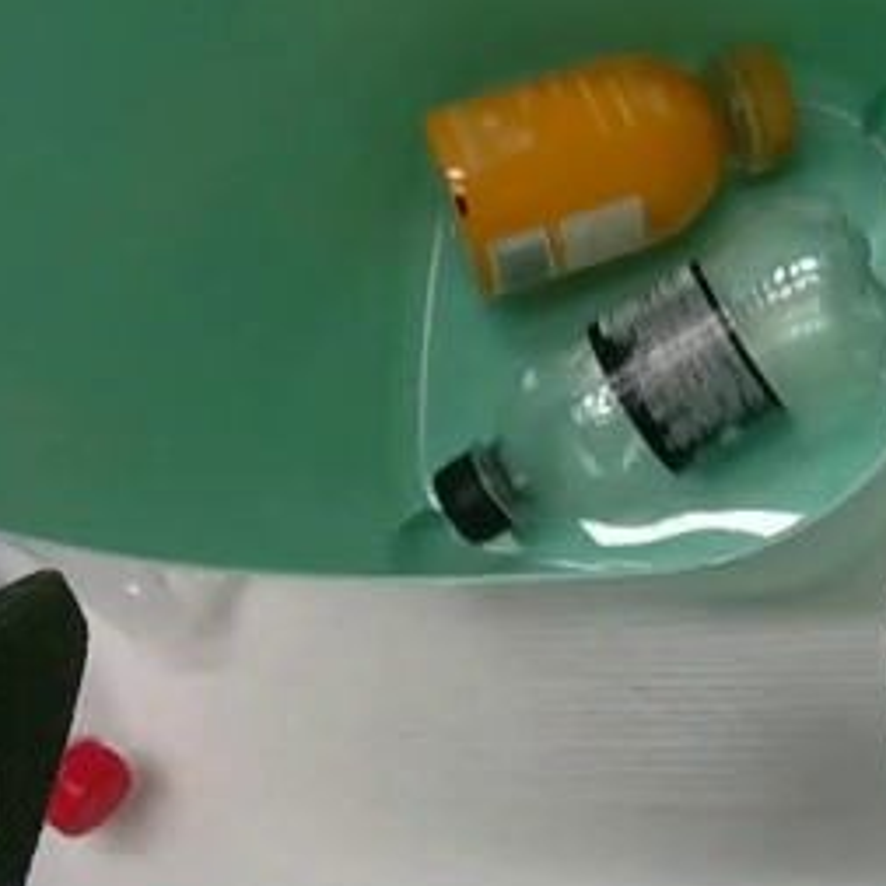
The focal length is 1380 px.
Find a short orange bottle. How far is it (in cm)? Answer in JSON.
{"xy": [590, 162], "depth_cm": 42.9}
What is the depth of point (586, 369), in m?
0.430
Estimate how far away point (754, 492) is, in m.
0.452
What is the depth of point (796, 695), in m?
0.446
